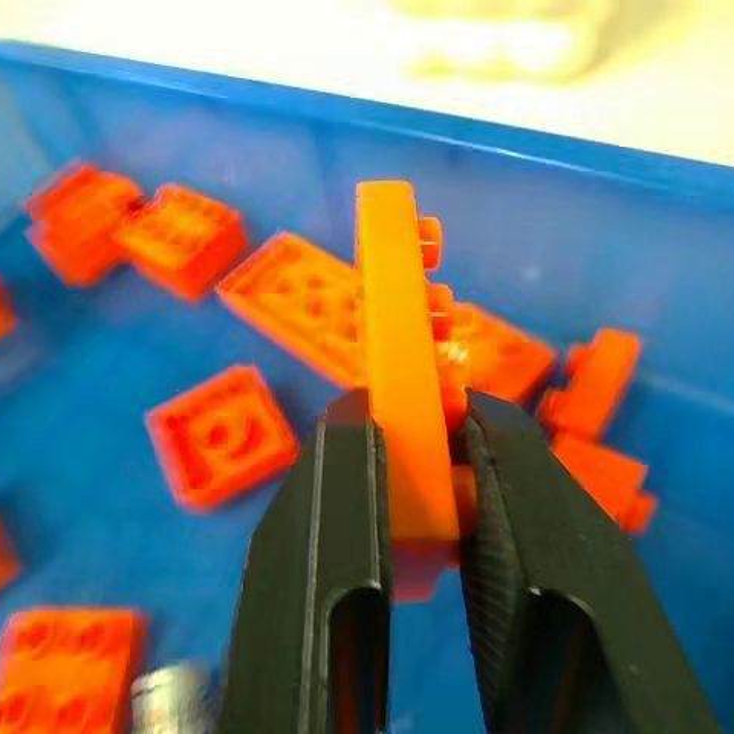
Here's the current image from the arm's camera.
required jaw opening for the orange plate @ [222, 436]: 34 mm.
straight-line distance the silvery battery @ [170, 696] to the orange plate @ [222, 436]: 65 mm.
